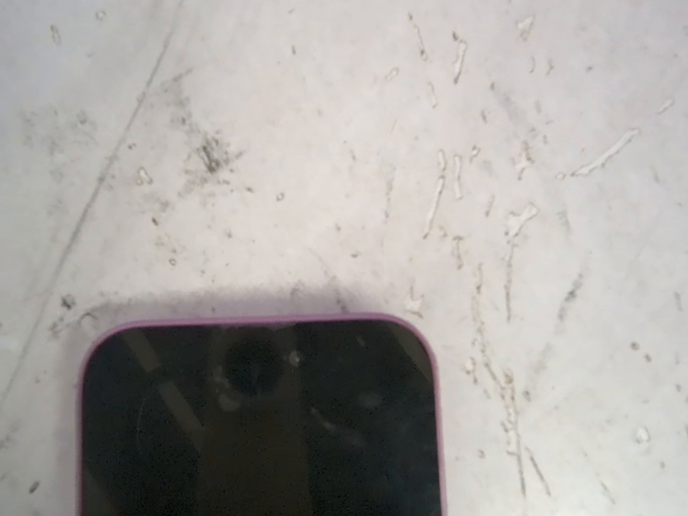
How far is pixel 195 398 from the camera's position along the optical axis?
0.289ft

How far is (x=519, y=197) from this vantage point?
12.2cm

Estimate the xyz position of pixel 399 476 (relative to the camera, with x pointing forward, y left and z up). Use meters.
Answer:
(0.093, -0.010, -0.040)

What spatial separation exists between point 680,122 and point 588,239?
38 millimetres

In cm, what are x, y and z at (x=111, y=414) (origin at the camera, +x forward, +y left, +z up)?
(8.5, 4.5, -2.8)

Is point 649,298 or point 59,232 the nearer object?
point 59,232

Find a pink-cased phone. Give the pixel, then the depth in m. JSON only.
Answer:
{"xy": [260, 488], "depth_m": 0.087}

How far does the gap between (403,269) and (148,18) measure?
8.0 centimetres

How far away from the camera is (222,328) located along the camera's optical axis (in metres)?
0.091

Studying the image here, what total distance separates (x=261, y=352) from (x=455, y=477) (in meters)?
0.051

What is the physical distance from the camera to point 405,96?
4.80 inches

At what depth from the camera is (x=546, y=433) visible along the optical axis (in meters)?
0.112

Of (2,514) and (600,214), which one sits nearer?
(2,514)

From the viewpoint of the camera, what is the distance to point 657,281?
12.5cm

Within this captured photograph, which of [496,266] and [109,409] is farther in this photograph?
[496,266]

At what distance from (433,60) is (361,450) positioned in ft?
0.285

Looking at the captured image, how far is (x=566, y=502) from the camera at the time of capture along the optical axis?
0.358 ft

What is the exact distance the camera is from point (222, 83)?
0.114m
